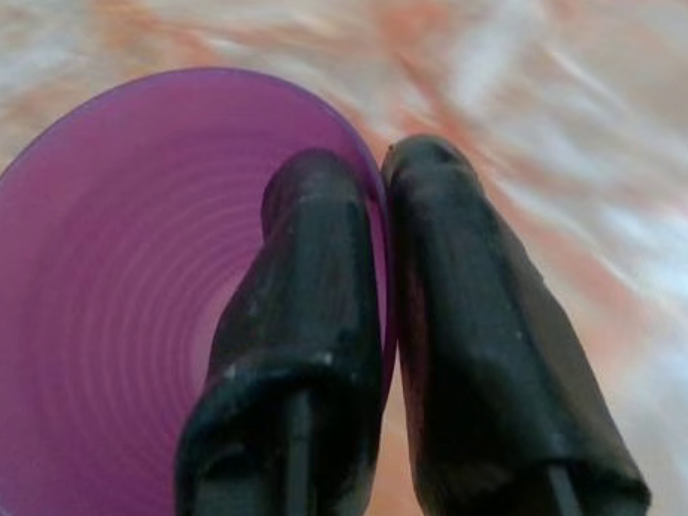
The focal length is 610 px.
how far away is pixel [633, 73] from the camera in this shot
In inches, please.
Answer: I'd say 10.8 in.
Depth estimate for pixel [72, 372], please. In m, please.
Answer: Maybe 0.113 m.
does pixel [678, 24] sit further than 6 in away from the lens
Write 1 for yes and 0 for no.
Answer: 1
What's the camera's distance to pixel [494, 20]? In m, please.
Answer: Somewhere near 0.312 m.
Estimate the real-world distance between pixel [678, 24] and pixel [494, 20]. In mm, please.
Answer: roughly 91 mm
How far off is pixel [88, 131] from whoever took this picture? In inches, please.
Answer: Its depth is about 4.5 in.
